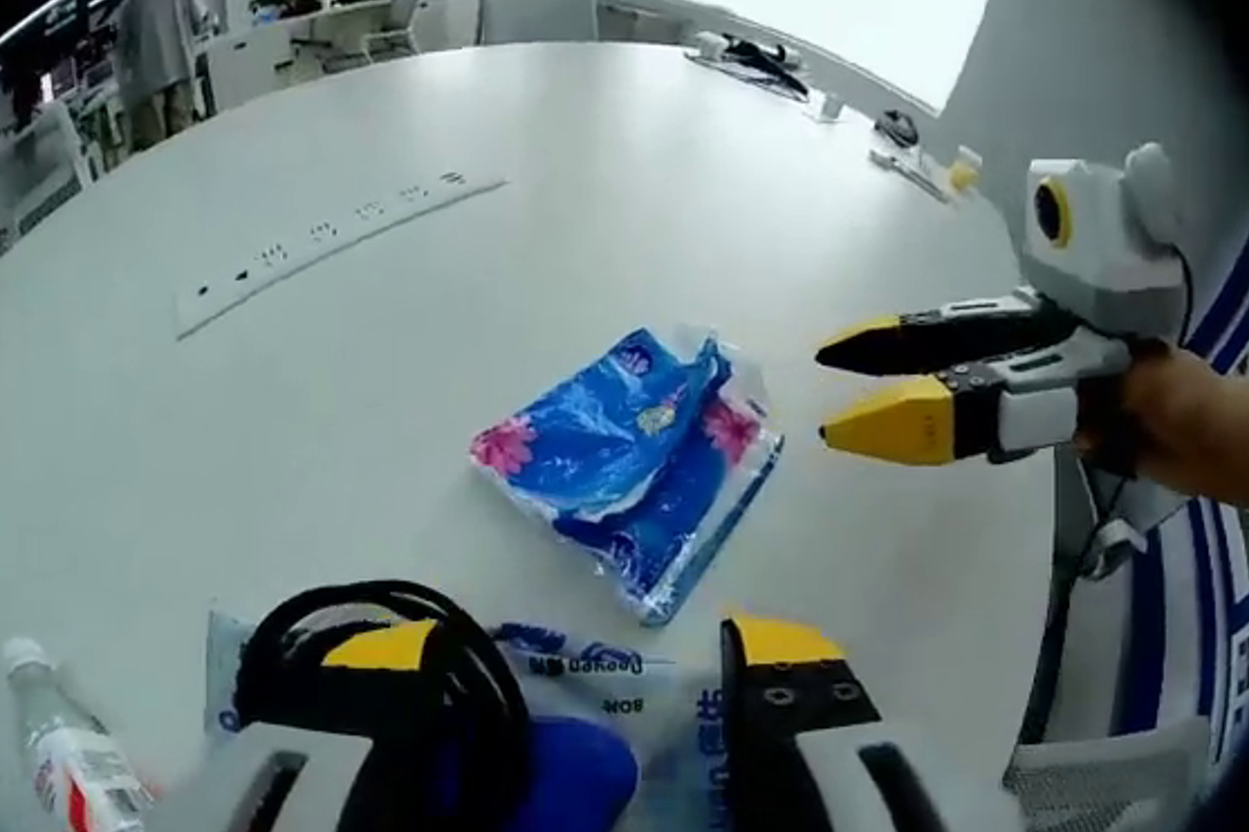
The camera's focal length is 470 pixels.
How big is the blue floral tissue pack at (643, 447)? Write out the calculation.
True size ≈ 10.8 cm
Endpoints: (570, 378), (731, 531)
Size in the image = √((731 - 570)² + (531 - 378)²) = 222 px
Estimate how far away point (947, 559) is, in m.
0.215
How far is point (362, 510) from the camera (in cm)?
18.8
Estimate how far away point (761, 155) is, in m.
0.543
